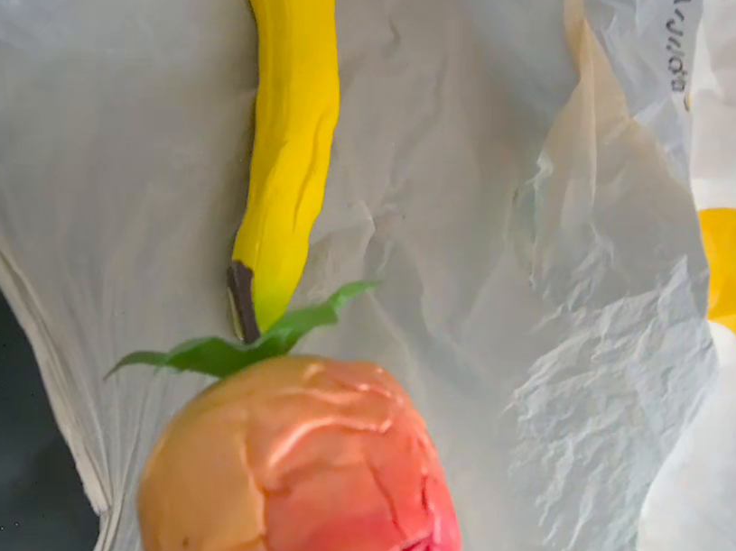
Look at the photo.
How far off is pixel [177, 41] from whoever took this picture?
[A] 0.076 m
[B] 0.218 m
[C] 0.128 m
[B]
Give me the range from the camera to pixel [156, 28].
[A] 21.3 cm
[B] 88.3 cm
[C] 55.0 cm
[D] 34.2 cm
[A]
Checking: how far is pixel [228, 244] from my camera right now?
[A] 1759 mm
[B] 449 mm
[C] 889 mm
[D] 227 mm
[D]
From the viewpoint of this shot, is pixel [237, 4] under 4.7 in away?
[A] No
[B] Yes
[A]
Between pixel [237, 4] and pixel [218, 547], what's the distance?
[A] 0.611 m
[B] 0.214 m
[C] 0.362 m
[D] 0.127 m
[B]
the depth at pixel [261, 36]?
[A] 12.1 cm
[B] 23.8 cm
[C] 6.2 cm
[B]
